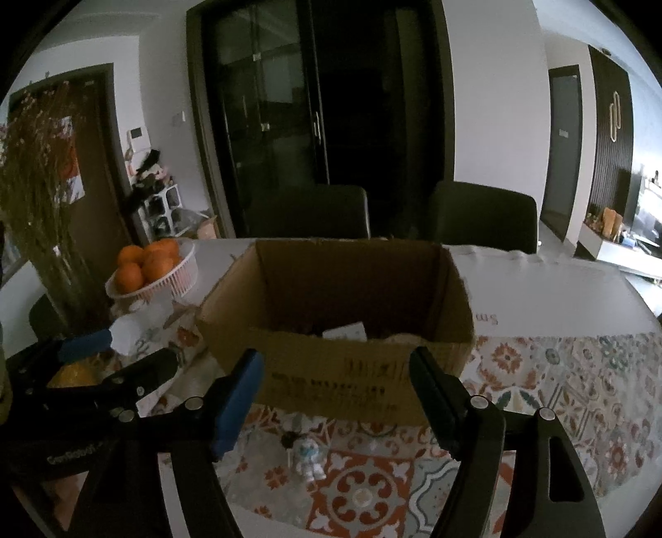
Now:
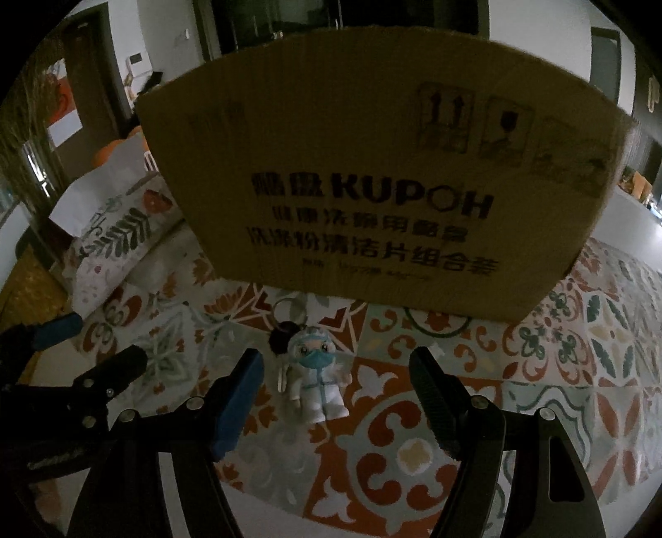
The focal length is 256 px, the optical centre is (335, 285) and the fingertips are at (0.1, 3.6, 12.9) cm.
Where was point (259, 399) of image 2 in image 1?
[278, 470]
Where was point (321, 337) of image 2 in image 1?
[310, 441]
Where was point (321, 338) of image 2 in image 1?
[310, 442]
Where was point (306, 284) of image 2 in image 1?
[300, 408]
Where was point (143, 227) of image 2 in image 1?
[180, 357]
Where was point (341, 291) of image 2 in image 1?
[320, 413]
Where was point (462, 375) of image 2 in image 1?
[389, 456]
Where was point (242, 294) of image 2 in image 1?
[261, 412]
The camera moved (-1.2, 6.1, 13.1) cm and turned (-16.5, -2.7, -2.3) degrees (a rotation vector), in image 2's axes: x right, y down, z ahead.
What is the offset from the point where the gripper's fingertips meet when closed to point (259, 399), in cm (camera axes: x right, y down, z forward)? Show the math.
Same point in image 1: (278, 470)
Lens distortion: too large to triangulate
Estimated depth ≈ 13.2 cm
Right of the camera ≈ -4.4 cm
Down from the camera ≈ 6.6 cm
From the fingertips = (right, down, depth) − fingertips = (-4.4, 6.6, 13.2) − (0.1, 3.6, 12.9) = (-4.5, 3.0, 0.3) cm
Between the fingers? no
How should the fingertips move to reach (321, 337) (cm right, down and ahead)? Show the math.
Same point in image 1: (310, 441)
Lens distortion: too large to triangulate
Estimated depth ≈ 12.9 cm
Right of the camera = (x − centre x) × depth / focal length = (321 − 335) × 12.9 / 256 = -0.7 cm
Down from the camera = (y − centre y) × depth / focal length = (337 − 285) × 12.9 / 256 = 2.6 cm
From the fingertips = (right, down, depth) − fingertips = (-0.7, 2.6, 12.9) − (0.1, 3.6, 12.9) = (-0.8, -1.0, 0.0) cm
Between the fingers? yes
